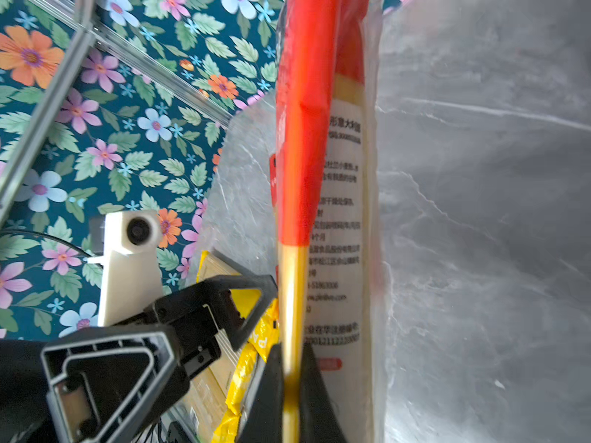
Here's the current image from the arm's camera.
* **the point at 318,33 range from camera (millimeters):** 68
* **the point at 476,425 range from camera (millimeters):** 207
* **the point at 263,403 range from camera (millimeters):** 66
